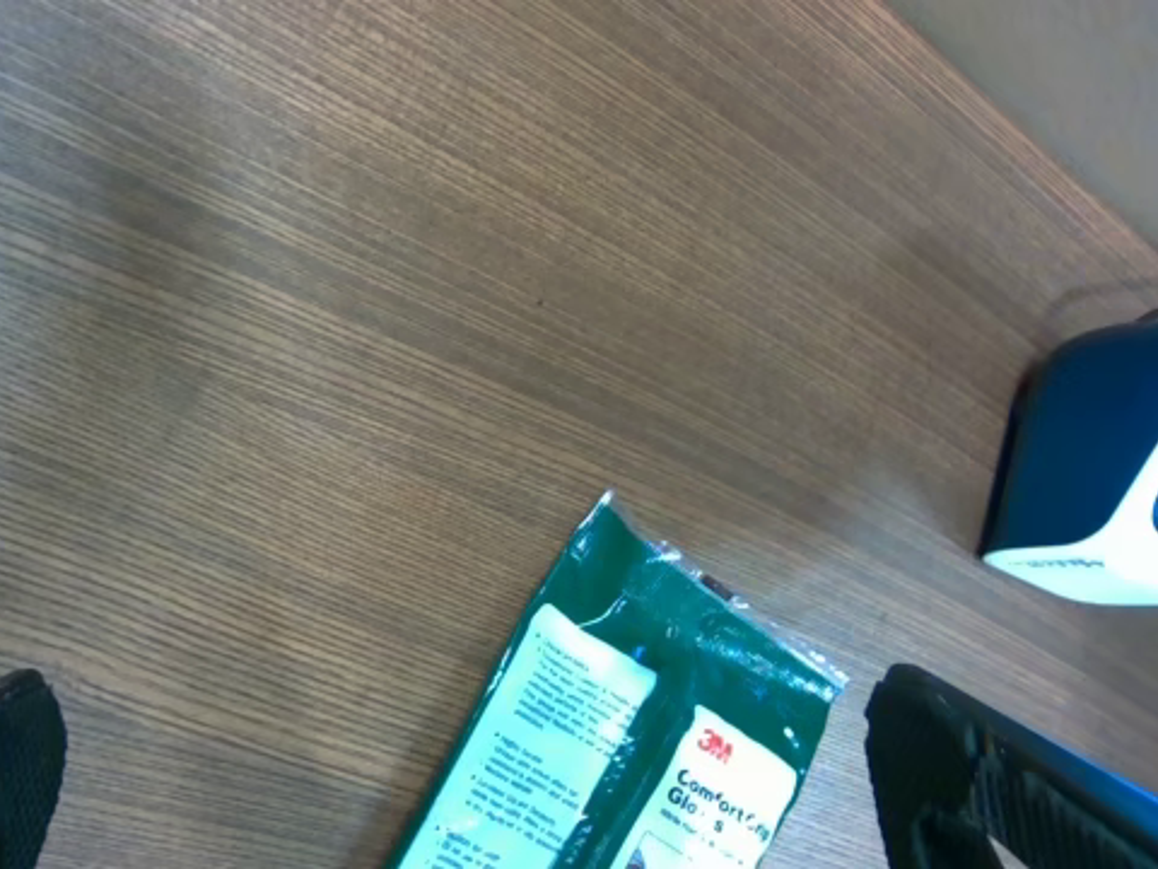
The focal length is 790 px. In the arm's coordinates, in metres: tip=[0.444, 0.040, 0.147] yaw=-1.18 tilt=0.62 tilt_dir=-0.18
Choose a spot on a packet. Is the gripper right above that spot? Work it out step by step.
Packet: at (642, 732)
Where the gripper would land: (278, 571)
Error right in the image ~ 0.125 m
Error up in the image ~ -0.058 m
Image right, in the arm's axes = (cos(yaw), sin(yaw)) = (cos(-1.18), sin(-1.18)) = (0.381, -0.925)
Image up, in the arm's axes = (-sin(yaw), cos(yaw)) = (0.925, 0.381)
Move = error right * image right + error up * image up = 0.125 * (0.381, -0.925) + (-0.058) * (0.925, 0.381) = (-0.006, -0.138) m
New position = tip + move = (0.444, 0.040) + (-0.006, -0.138) = (0.438, -0.098) m
Distance to move = sqrt((-0.006)**2 + (-0.138)**2) = 0.138 m
Lined up (within 0.02 m)? 0.138 >= 0.02, so no
